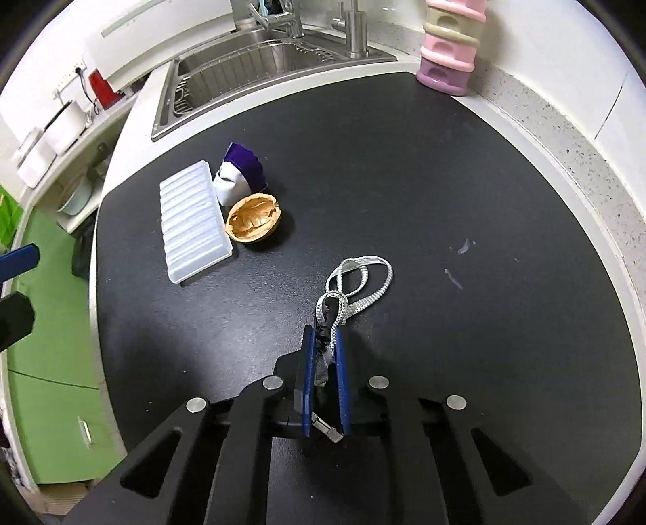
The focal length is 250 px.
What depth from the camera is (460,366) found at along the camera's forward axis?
120 mm

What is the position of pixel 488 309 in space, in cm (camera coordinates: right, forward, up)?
(10.1, 13.1, -2.2)

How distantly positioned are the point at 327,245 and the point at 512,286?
0.131 meters

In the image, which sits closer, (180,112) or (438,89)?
(438,89)

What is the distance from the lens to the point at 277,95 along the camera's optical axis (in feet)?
0.798

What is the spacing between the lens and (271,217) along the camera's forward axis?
16.1 cm

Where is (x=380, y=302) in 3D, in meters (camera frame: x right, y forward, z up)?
(0.031, 0.139, -0.016)

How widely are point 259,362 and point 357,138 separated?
19.3cm

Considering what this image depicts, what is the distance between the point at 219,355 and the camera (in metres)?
0.133

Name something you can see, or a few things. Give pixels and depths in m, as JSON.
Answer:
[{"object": "grey woven lanyard", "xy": [359, 278], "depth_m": 0.145}]

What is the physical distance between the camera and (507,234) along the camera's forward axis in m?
0.150

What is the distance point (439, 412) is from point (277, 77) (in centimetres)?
38.7

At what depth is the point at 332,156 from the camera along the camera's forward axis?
7.36 inches

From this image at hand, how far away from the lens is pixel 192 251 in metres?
0.154

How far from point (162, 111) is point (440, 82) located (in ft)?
1.386

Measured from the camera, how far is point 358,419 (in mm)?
67

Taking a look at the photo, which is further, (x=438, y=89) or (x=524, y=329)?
(x=438, y=89)

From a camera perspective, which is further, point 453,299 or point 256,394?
point 453,299
